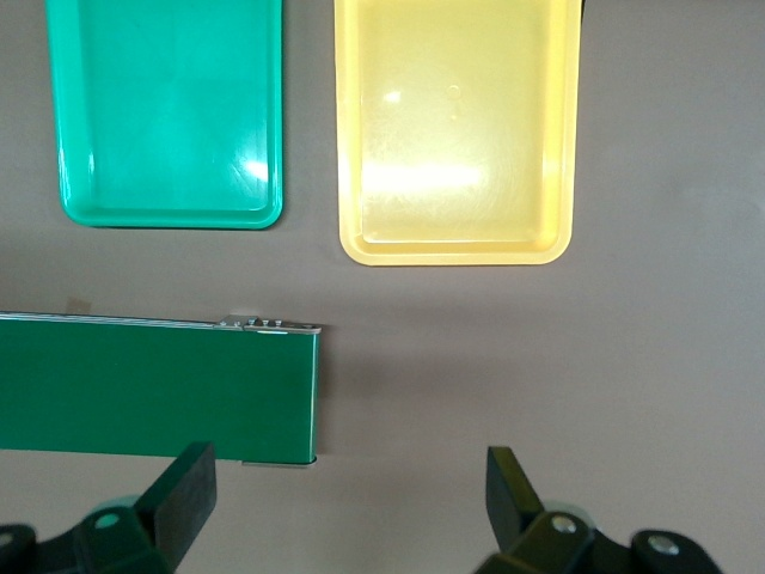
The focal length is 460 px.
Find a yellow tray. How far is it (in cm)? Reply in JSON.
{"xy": [454, 132], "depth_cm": 53.4}
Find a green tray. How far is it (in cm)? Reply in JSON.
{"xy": [167, 114], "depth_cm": 53.2}
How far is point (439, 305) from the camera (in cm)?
56.1
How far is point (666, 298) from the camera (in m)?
0.56
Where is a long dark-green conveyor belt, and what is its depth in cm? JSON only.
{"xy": [144, 383], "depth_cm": 50.3}
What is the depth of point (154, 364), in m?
0.50
